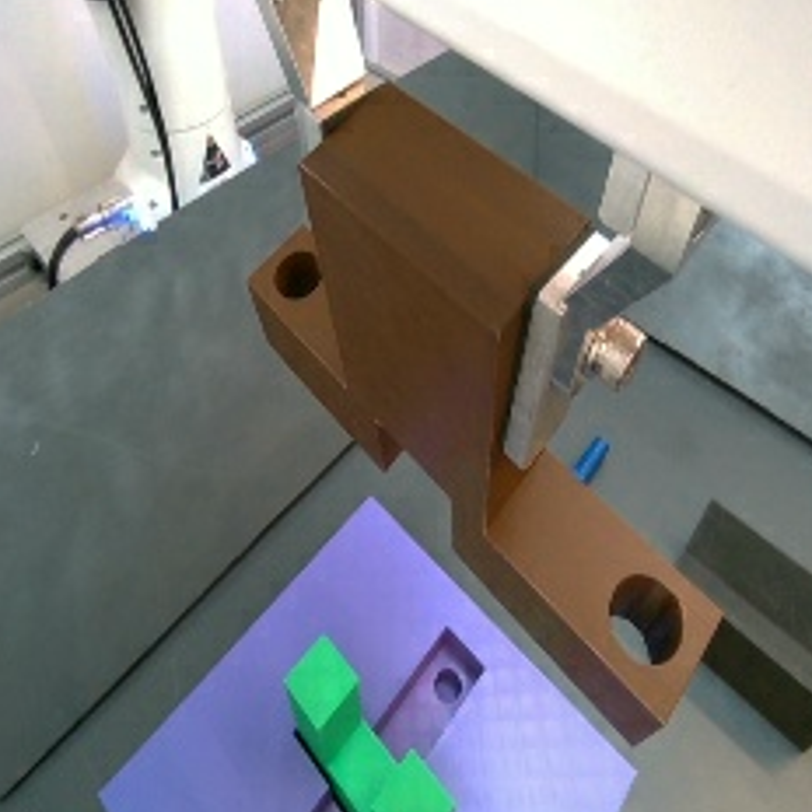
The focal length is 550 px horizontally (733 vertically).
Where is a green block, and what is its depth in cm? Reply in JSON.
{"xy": [323, 691], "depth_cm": 30.1}
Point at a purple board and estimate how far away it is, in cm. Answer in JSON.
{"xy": [225, 792], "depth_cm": 32.5}
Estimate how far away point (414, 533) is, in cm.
48.1
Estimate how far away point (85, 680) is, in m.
0.398
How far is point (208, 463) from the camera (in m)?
0.449
